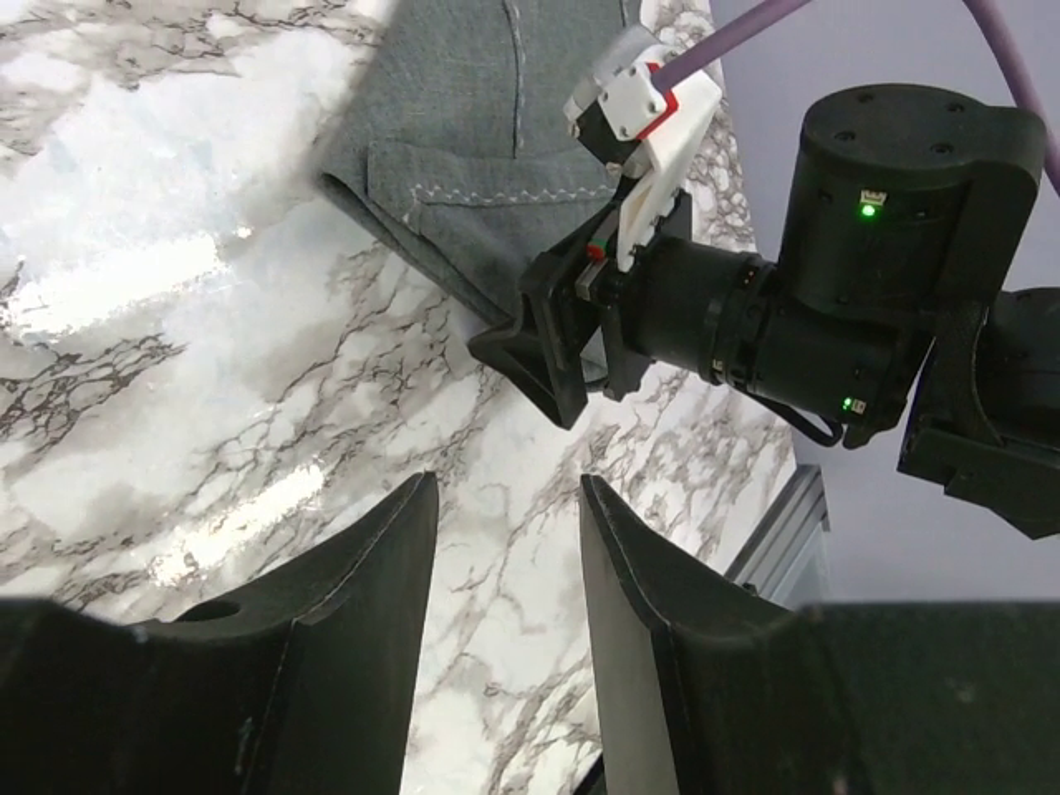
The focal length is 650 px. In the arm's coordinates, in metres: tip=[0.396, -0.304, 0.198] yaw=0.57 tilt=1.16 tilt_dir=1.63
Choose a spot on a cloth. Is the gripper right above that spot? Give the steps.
Cloth: at (451, 158)
Going straight down, the gripper lands at: (205, 466)
Offset right in the picture ≈ 0.104 m
Offset up in the picture ≈ 0.154 m
Picture right, in the arm's axes = (cos(yaw), sin(yaw)) = (cos(0.57), sin(0.57)) = (0.842, 0.540)
Picture up, in the arm's axes = (-sin(yaw), cos(yaw)) = (-0.540, 0.842)
Move = offset right × picture right + offset up × picture up = 0.104 × (0.842, 0.540) + 0.154 × (-0.540, 0.842) = (0.004, 0.186) m
Goal = tip + move = (0.396, -0.304) + (0.004, 0.186) = (0.400, -0.118) m
Distance to move = √(0.004² + 0.186²) = 0.186 m
Lined up (within 0.02 m)? 0.186 ≥ 0.02, so no
